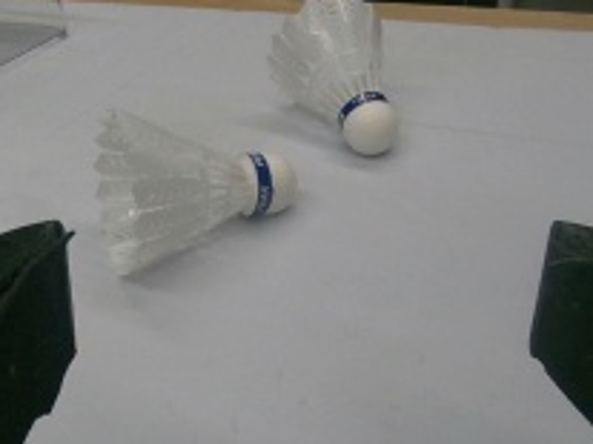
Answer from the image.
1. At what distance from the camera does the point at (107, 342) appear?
Approximately 21.0 cm.
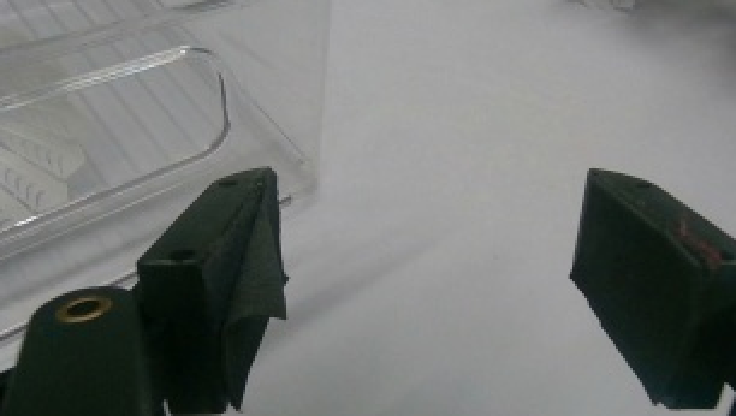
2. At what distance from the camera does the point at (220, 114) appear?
Approximately 20.5 cm.
